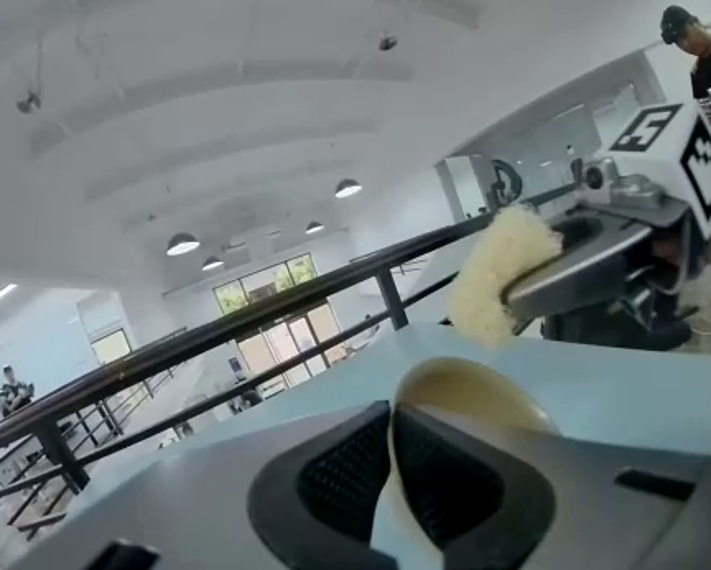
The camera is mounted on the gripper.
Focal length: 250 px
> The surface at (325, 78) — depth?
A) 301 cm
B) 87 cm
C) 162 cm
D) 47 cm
A) 301 cm
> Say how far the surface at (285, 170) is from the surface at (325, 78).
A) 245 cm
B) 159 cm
A) 245 cm
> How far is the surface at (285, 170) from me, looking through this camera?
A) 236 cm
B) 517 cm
B) 517 cm
